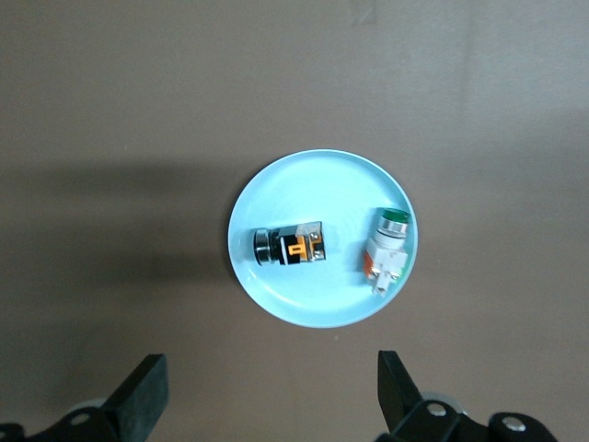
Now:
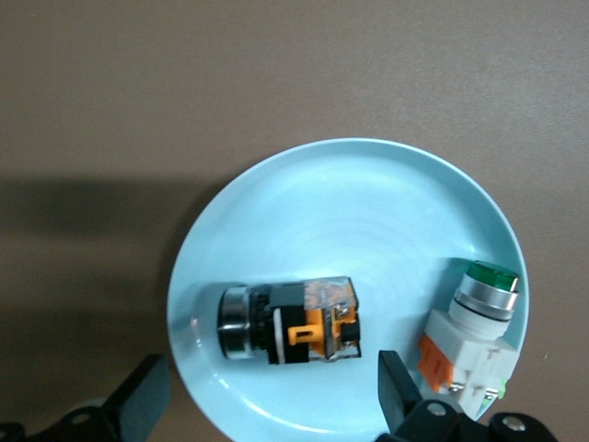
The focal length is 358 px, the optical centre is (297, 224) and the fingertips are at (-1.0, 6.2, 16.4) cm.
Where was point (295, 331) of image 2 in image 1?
[292, 248]
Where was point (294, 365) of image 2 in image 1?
[292, 265]
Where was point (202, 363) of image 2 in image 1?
[246, 269]
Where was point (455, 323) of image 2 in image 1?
[376, 242]
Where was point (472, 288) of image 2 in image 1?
[384, 223]
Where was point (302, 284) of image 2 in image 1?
[296, 226]
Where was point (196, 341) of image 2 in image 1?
[243, 258]
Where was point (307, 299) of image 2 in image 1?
[297, 232]
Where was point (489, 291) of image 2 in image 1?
[391, 223]
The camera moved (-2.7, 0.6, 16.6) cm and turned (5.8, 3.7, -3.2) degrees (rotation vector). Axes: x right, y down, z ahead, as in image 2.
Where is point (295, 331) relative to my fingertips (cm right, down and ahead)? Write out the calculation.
In image 1: (292, 248)
Lens distortion: small
With the camera's turn undone = (292, 248) rotated by (-5.8, -3.7, 3.2) degrees = (266, 284)
Parallax in y = 284 − 331 = -47 px
Pixels from centre = 284 − 224 = 60 px
Depth = (focal length × move down − pixels from centre × move ahead) / parallax = (358 × 0.6 − 60 × 16.6) / (-47) = (214.8 − 996) / (-47) = -781.2 / (-47) = 16.6 cm
Right of the camera = (x − centre x) × depth / focal length = (295 − 297) × 16.6 / 358 = -0.1 cm
Down from the camera = (y − centre y) × depth / focal length = (331 − 224) × 16.6 / 358 = 5.0 cm
From the fingertips = (right, down, depth) − fingertips = (-0.1, 5.0, 16.6) − (-1.0, 6.2, 16.4) = (0.9, -1.2, 0.2) cm
Would closing now pinch that exact spot? maybe
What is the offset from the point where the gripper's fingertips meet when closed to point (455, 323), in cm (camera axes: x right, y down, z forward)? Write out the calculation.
In image 1: (376, 242)
Lens distortion: small
With the camera's turn undone = (376, 242) rotated by (-5.8, -3.7, 3.2) degrees = (351, 282)
Parallax in x = 351 − 455 = -104 px
Pixels from centre = 351 − 297 = 54 px
Depth = (focal length × move right − pixels from centre × move ahead) / parallax = (358 × (-2.7) − 54 × 16.6) / (-104) = (-966.6 − 896.4) / (-104) = -1863 / (-104) = 17.9 cm
Right of the camera = (x − centre x) × depth / focal length = (455 − 297) × 17.9 / 358 = 7.9 cm
Down from the camera = (y − centre y) × depth / focal length = (323 − 224) × 17.9 / 358 = 5.0 cm
From the fingertips = (right, down, depth) − fingertips = (7.9, 5.0, 17.9) − (-1.0, 6.2, 16.4) = (8.9, -1.2, 1.5) cm
Would closing now pinch that exact spot? no
